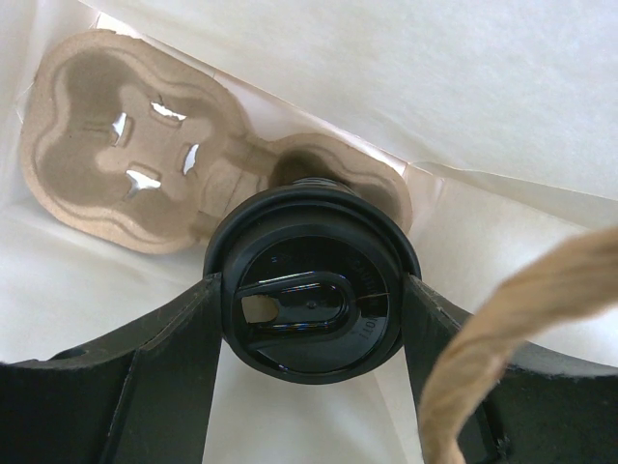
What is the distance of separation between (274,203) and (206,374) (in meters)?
0.064

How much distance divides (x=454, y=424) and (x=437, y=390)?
1.3cm

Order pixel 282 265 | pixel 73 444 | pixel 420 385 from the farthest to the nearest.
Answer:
pixel 282 265
pixel 420 385
pixel 73 444

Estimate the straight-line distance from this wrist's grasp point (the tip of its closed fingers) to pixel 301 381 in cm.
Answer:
3.9

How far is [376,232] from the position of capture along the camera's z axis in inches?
5.61

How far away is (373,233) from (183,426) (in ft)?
0.288

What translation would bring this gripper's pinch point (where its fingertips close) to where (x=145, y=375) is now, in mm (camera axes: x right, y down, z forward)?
(-34, 11, -71)

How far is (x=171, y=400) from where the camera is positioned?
93mm

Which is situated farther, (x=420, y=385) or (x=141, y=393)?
(x=420, y=385)

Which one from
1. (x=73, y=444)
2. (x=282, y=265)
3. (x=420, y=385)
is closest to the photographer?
(x=73, y=444)

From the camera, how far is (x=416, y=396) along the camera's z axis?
0.416ft

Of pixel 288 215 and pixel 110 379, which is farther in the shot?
pixel 288 215

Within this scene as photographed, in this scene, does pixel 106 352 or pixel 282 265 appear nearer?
pixel 106 352

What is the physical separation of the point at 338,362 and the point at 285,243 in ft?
0.170

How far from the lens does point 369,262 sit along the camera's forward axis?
13.9 cm

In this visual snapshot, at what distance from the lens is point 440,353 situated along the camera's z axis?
102mm

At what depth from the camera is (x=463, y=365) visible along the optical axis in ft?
0.285

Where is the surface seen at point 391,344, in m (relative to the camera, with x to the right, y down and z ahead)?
(0.029, 0.041, 0.146)

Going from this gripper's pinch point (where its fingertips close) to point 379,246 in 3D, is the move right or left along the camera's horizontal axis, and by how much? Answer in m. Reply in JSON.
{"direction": "right", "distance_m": 0.024}

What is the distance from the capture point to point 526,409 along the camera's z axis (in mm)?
61

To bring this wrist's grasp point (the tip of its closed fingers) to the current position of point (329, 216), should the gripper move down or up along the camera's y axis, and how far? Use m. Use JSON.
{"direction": "up", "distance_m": 0.026}

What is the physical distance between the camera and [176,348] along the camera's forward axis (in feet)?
0.314

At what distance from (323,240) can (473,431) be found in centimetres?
7.8

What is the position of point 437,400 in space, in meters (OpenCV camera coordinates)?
(0.034, 0.045, 0.104)

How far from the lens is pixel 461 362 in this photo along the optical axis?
8.8cm

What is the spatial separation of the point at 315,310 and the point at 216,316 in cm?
3.6

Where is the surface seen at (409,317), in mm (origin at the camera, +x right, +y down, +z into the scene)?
(33, 28, 134)
